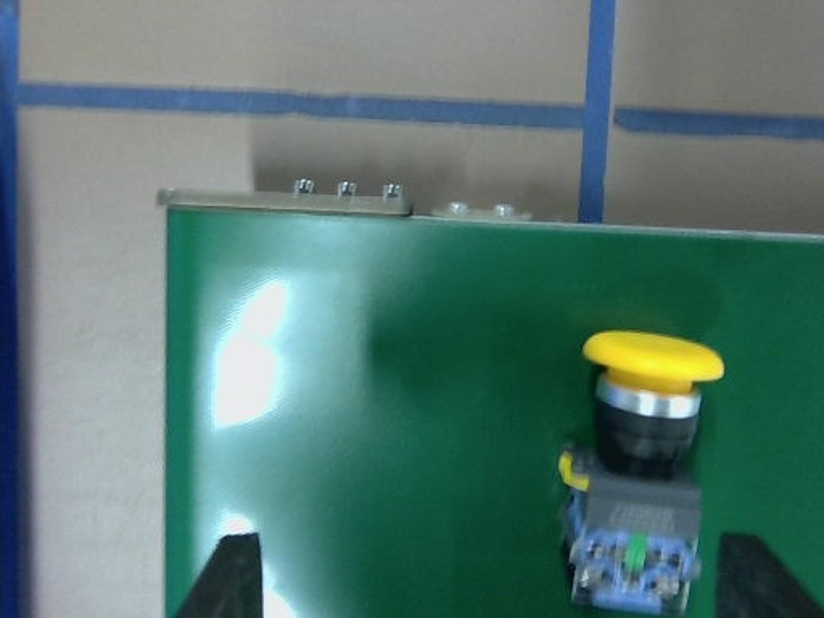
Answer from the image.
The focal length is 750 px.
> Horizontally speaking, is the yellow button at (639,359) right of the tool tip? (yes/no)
yes
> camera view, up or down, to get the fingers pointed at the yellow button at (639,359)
Should be up.
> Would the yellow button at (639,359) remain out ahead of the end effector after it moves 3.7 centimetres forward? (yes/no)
yes
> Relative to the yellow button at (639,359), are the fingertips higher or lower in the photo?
The fingertips are lower in the photo.
